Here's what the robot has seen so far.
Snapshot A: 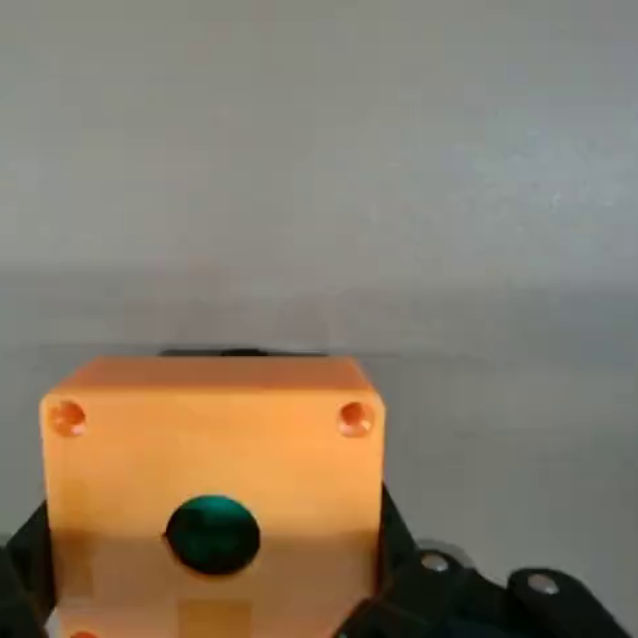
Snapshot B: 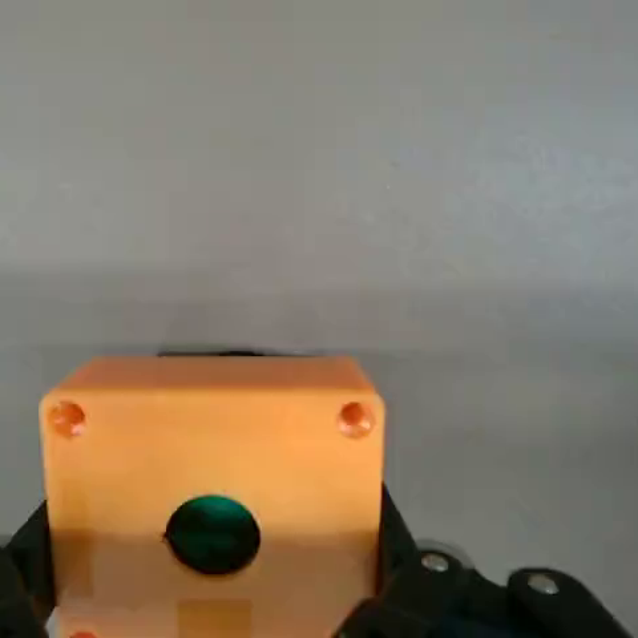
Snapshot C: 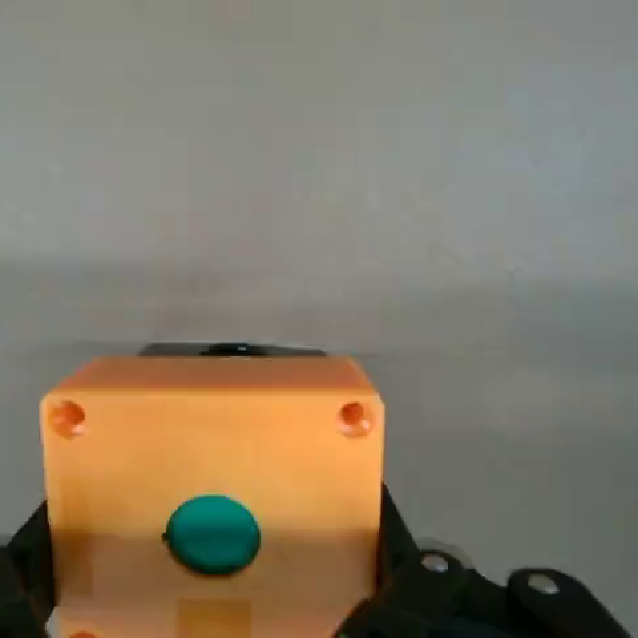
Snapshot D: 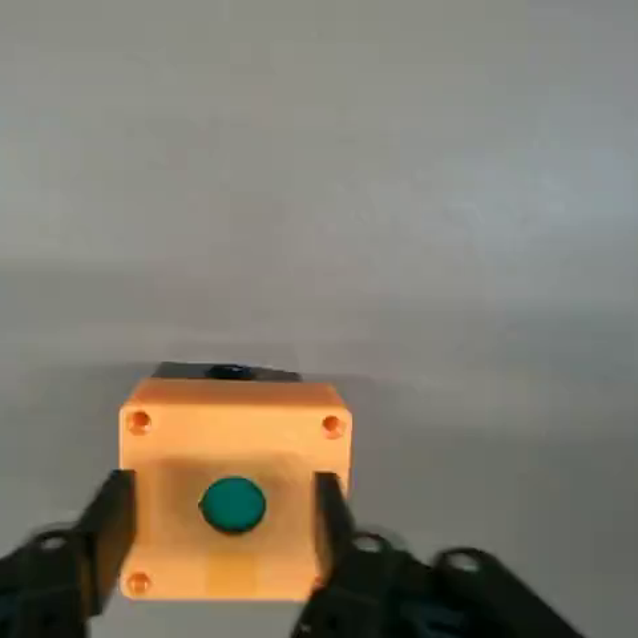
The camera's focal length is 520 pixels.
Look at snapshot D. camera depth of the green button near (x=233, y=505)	6.8 in.
